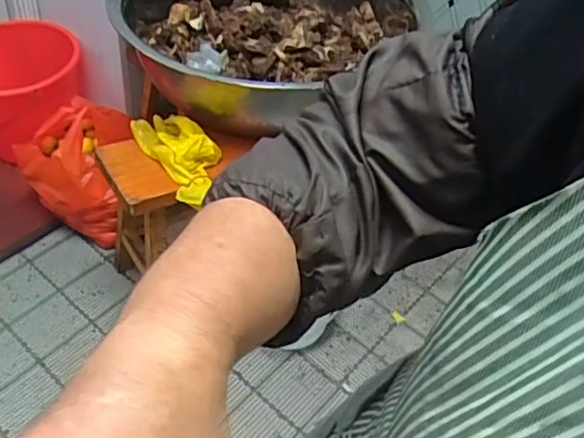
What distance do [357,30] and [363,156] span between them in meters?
1.270

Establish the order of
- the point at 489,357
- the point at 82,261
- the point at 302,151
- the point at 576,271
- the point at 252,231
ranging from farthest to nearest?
the point at 82,261 → the point at 302,151 → the point at 252,231 → the point at 489,357 → the point at 576,271

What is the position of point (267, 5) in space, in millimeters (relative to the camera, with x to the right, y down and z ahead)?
(-60, -522, 1452)

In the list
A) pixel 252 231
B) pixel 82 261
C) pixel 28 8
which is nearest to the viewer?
pixel 252 231

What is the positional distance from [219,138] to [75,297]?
58.3cm

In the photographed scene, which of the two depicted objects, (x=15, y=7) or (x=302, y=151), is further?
(x=15, y=7)

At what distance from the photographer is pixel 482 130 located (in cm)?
26.6

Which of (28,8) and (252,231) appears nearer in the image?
(252,231)

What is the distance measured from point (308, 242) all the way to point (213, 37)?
121.6cm

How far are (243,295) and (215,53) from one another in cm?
116.3

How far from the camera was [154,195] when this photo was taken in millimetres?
1223

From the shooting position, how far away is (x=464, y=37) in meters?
0.291

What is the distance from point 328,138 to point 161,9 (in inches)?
60.41

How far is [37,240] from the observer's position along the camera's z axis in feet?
5.689

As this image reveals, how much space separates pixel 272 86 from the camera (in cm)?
116.6

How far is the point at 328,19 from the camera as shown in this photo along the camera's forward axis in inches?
58.58

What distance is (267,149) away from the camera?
0.307m

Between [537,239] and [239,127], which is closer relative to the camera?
[537,239]

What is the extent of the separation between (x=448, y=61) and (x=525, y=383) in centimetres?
14.8

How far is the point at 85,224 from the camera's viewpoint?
1679 millimetres

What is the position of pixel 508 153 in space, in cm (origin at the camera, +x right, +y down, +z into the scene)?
(8.8, -2.7, 24.8)

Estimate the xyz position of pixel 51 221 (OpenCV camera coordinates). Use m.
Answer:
(-0.721, 0.009, 1.773)

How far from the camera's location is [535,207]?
0.715 feet
